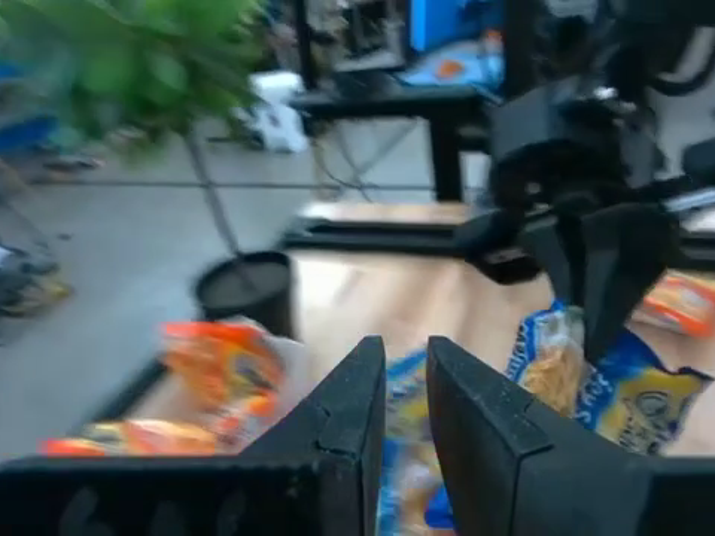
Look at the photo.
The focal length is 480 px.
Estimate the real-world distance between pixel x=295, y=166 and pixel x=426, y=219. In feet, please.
~12.1 feet
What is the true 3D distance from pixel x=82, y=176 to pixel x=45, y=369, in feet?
~11.5 feet
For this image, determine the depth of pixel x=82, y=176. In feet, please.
~16.7 feet
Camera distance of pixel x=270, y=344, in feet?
~1.4 feet
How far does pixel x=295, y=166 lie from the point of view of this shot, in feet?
~14.2 feet
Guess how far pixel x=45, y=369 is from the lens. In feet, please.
~7.3 feet
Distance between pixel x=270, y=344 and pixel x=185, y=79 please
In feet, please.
~0.7 feet
